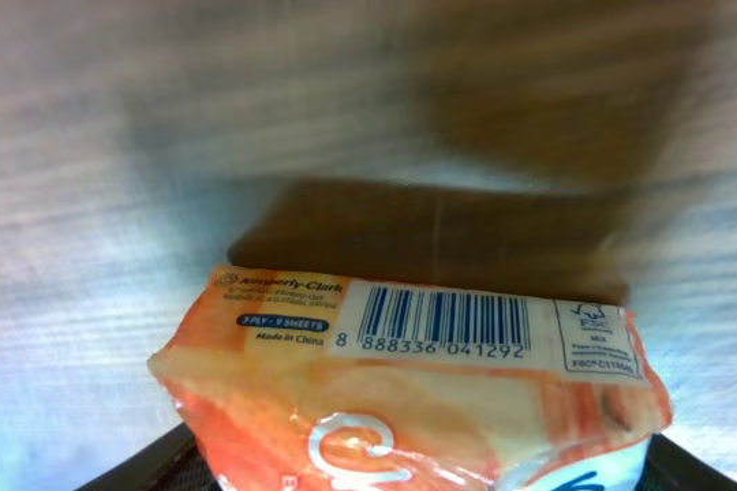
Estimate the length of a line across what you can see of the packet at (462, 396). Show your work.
Physical span ≈ 7.5 cm
Edge pixels: (152, 371), (670, 414)
Apparent span = √((670 - 152)² + (414 - 371)²) = 520 px
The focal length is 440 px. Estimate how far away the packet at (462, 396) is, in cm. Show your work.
Distance from the camera = focal length · physical span / apparent span = 440 · 7.5 / 520 = 6.3 cm
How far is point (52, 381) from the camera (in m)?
0.14
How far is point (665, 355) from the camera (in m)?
0.09
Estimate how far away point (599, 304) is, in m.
0.08
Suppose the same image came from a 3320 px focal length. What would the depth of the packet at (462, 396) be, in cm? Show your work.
Distance from the camera = focal length · physical span / apparent span = 3320 · 7.5 / 520 = 47.9 cm
